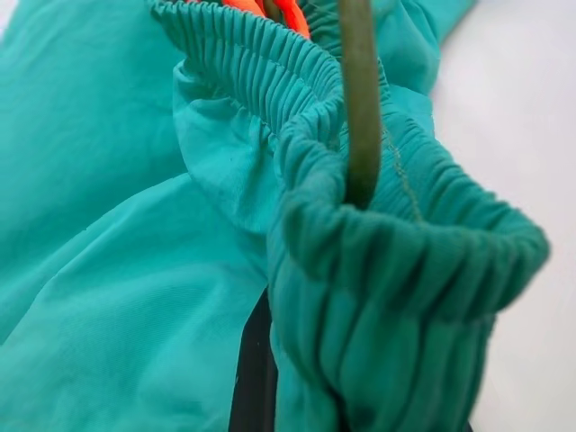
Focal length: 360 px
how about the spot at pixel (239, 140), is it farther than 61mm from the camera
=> Yes
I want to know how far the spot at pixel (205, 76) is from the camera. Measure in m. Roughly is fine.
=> 0.11m
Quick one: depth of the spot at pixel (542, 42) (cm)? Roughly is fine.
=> 22cm
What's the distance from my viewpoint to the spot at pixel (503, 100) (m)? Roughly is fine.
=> 0.21m
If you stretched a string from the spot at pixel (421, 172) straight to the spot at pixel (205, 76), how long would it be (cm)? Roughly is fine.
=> 7cm
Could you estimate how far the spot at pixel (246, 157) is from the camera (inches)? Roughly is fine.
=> 4in
